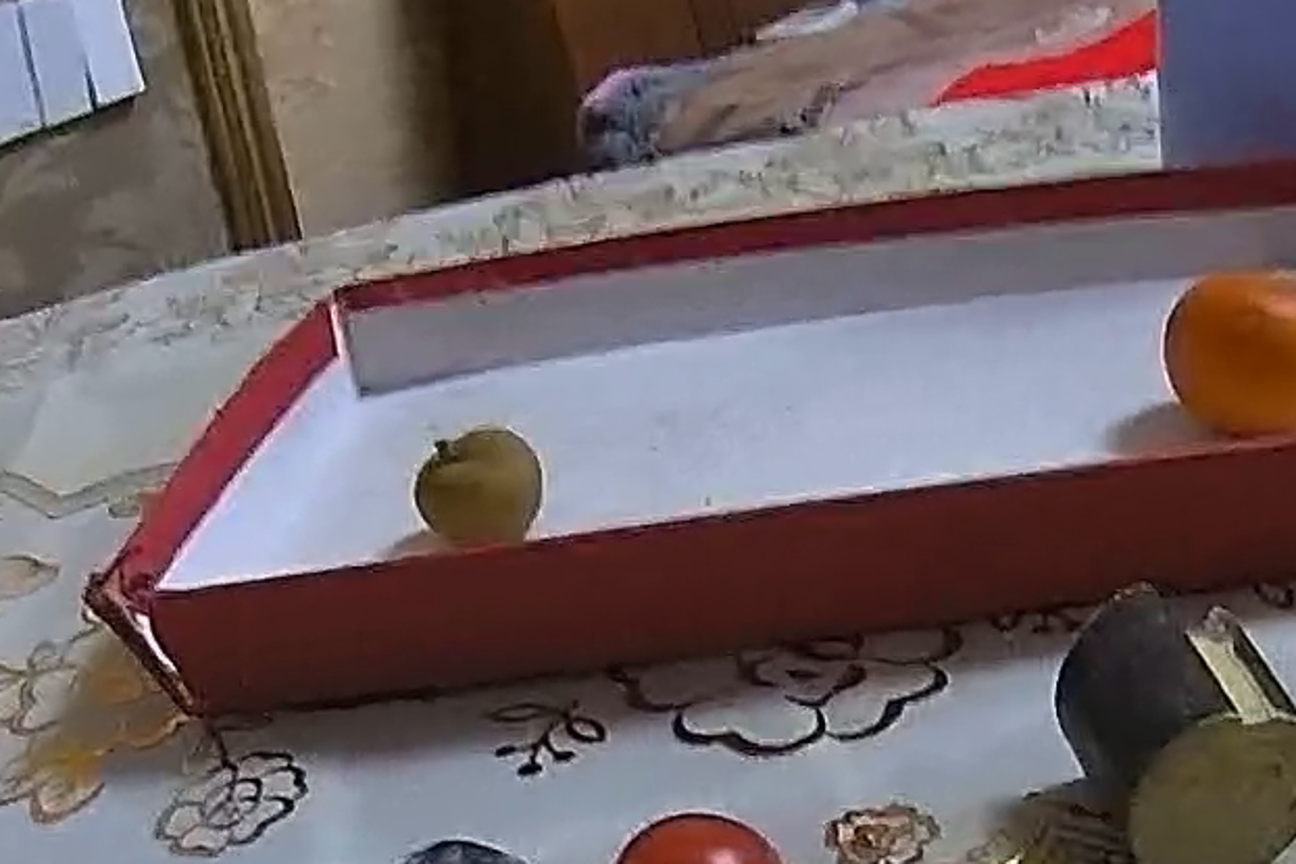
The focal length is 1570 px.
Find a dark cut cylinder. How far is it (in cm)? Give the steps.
Location: (1194, 740)
Opposite edges: (1093, 789), (1276, 681)
Size in pixels = sqrt((1276 - 1093)^2 + (789 - 681)^2) = 212 px
Actual size: about 3.3 cm
Distance from the camera = focal length * actual size / size in pixels = 1570 * 3.3 / 212 = 24.4 cm
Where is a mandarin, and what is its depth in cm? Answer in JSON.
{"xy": [1251, 346], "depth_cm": 34.8}
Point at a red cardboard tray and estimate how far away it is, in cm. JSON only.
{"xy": [882, 413], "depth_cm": 40.5}
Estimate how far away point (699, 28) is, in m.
1.390
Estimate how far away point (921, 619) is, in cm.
31.1
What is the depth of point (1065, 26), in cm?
142.2
